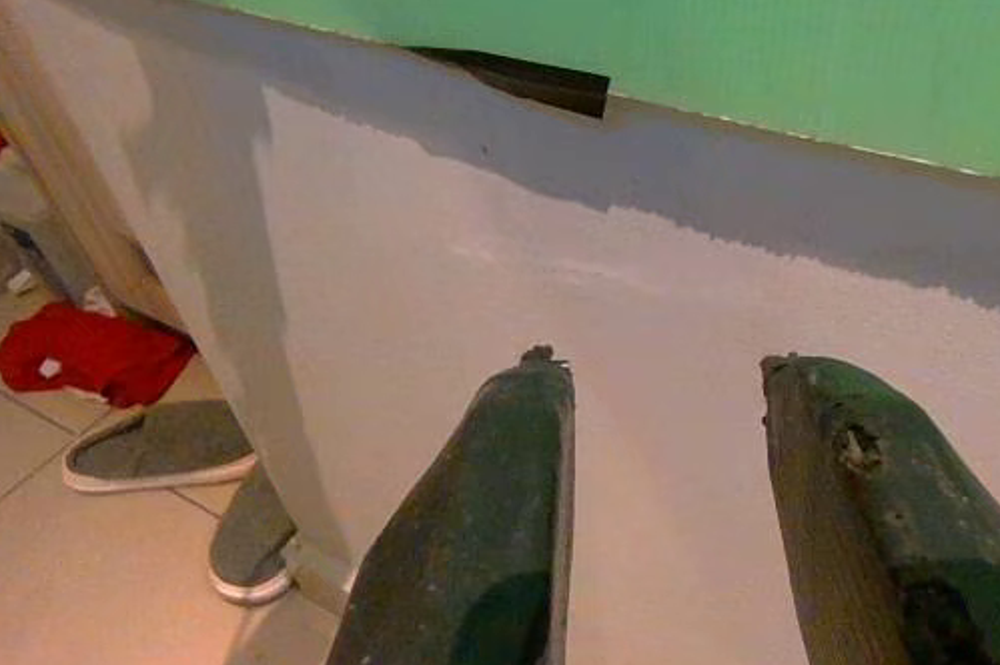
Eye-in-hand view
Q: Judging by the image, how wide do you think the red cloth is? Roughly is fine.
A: 96 mm
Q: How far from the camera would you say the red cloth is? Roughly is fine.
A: 977 mm
